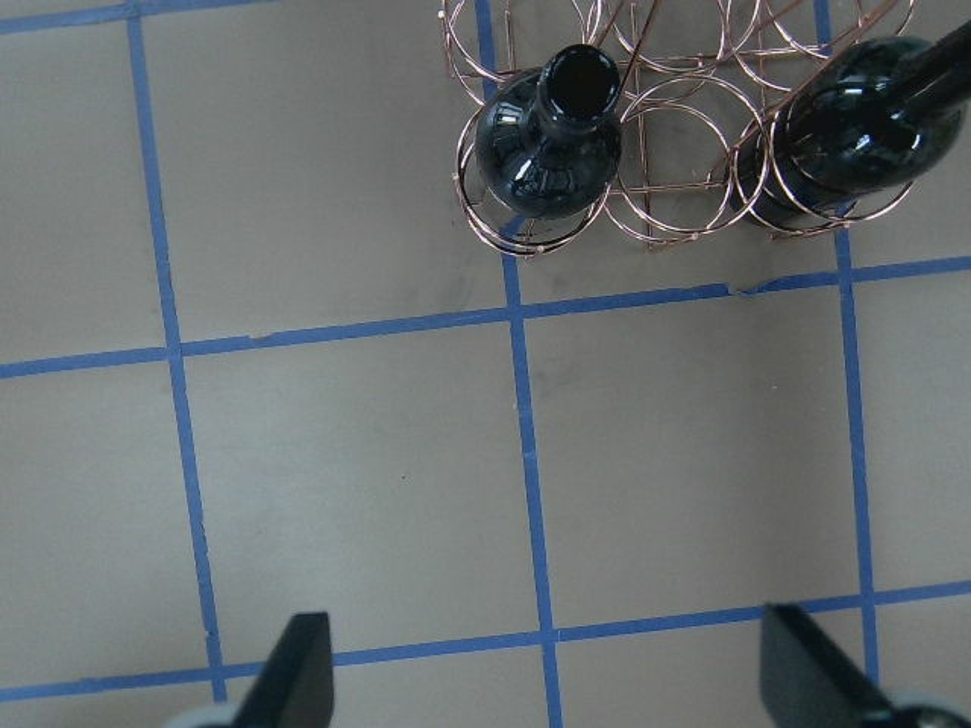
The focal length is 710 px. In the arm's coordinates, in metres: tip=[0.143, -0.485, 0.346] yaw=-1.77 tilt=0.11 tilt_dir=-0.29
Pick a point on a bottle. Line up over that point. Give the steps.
Bottle: at (540, 170)
Spot straight below the gripper: (502, 442)
Gap right in the image: about 0.016 m
Gap up in the image: about 0.145 m
Image right, in the arm's axes = (cos(yaw), sin(yaw)) = (cos(-1.77), sin(-1.77)) = (-0.198, -0.980)
Image up, in the arm's axes = (-sin(yaw), cos(yaw)) = (0.980, -0.198)
Move = gap right * image right + gap up * image up = 0.016 * (-0.198, -0.980) + 0.145 * (0.980, -0.198) = (0.139, -0.044) m
Goal = tip + move = (0.143, -0.485) + (0.139, -0.044) = (0.282, -0.529) m
Distance to move = sqrt(0.139^2 + (-0.044)^2) = 0.146 m
Lined up before the move (within 0.02 m)? 0.146 >= 0.02, so no
